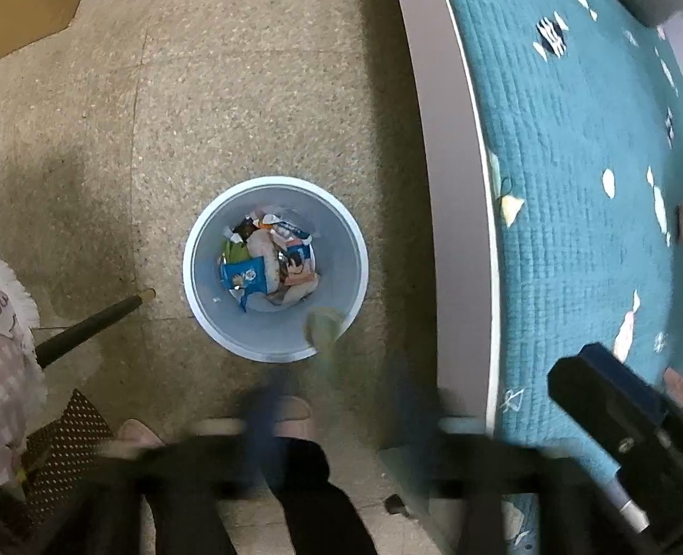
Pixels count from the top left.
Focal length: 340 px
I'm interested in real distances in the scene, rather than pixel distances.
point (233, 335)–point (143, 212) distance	38.3 cm.
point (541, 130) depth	32.6 cm.
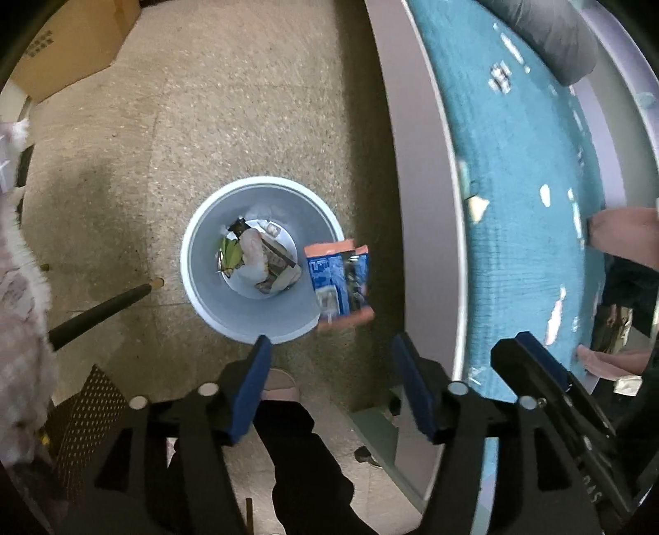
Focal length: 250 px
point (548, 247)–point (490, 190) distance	21.2 cm.
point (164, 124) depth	47.7 cm.
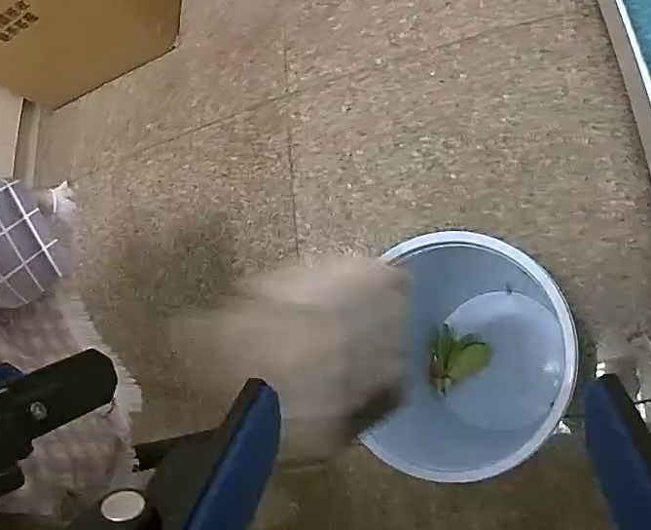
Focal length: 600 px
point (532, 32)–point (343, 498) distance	77.6 cm.
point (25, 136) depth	134.7 cm.
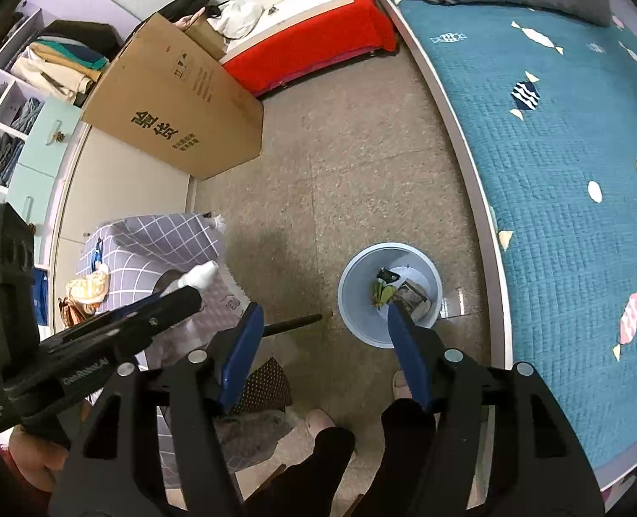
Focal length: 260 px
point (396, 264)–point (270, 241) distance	53.1 cm.
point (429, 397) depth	6.5 cm.
